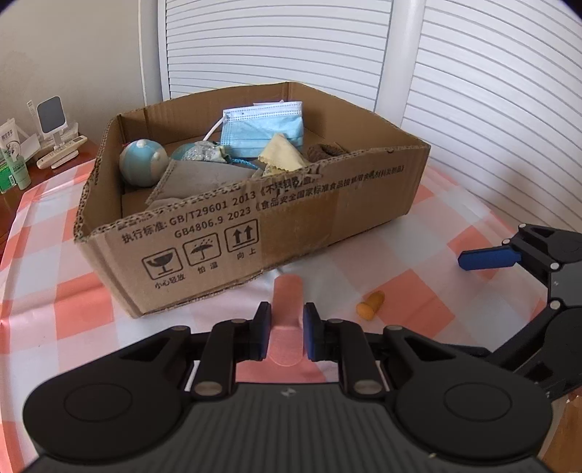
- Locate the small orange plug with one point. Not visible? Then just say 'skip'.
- column 371, row 305
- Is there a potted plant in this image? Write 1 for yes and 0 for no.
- 0
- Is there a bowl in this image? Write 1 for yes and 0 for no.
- 0
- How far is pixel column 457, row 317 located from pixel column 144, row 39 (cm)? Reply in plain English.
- distance from pixel column 457, row 317 to pixel column 144, row 39 is roughly 103.8 centimetres
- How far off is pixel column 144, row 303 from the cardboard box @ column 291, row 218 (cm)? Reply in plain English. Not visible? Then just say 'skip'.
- The cardboard box @ column 291, row 218 and pixel column 144, row 303 sit about 10.8 centimetres from each other.
